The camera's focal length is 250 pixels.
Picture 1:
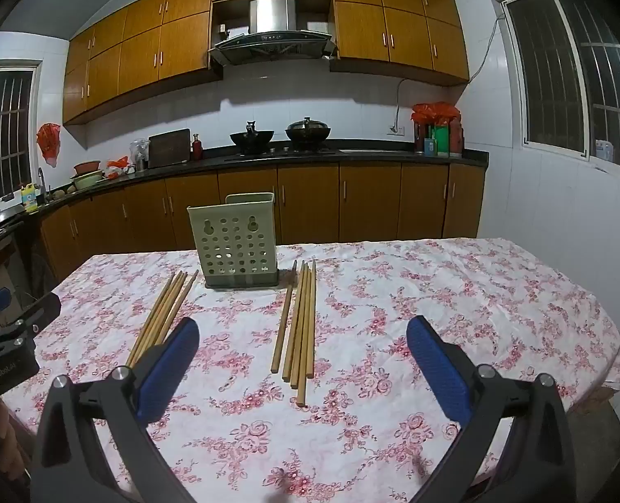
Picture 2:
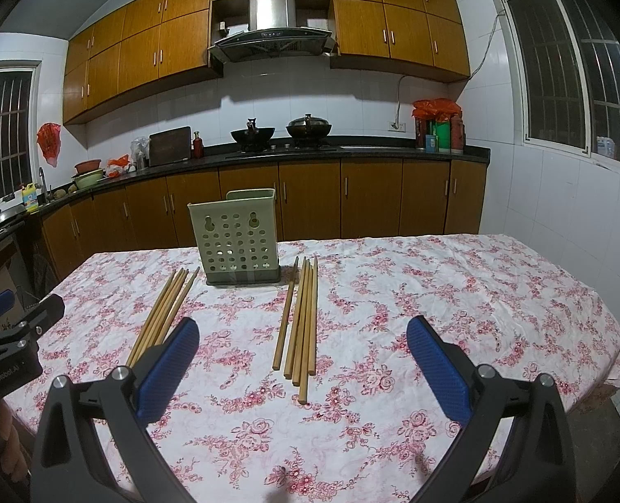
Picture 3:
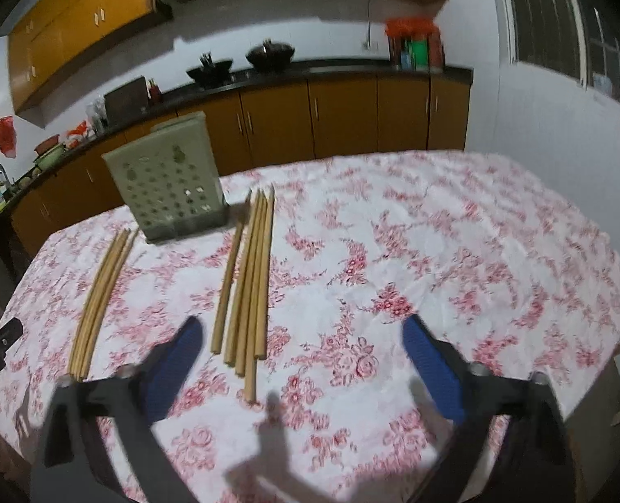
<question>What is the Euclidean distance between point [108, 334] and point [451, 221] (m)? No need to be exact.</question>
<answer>0.4</answer>
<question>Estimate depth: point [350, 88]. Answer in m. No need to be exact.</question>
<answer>1.2</answer>
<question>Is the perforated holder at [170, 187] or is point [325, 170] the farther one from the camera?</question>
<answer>point [325, 170]</answer>
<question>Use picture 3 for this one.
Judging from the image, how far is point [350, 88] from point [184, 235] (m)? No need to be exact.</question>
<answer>1.3</answer>
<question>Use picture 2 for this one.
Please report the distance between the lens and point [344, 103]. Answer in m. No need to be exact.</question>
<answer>1.8</answer>
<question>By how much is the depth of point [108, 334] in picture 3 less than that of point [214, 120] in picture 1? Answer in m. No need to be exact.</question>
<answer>1.6</answer>
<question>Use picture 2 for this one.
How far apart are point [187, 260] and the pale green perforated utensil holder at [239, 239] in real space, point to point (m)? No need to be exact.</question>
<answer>0.2</answer>
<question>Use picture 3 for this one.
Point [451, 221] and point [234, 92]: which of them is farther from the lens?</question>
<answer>point [234, 92]</answer>
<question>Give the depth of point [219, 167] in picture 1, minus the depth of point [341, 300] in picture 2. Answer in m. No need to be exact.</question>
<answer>1.1</answer>
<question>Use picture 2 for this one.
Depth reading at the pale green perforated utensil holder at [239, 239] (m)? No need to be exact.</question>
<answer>0.4</answer>
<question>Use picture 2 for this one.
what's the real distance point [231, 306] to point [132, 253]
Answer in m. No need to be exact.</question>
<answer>0.4</answer>
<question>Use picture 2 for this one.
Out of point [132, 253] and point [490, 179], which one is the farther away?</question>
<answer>point [490, 179]</answer>
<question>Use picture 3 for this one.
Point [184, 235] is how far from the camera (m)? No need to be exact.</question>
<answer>0.3</answer>
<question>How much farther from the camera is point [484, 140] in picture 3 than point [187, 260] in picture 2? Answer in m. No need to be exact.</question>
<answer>0.8</answer>
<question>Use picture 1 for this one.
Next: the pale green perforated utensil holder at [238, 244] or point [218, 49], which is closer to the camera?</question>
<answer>pale green perforated utensil holder at [238, 244]</answer>
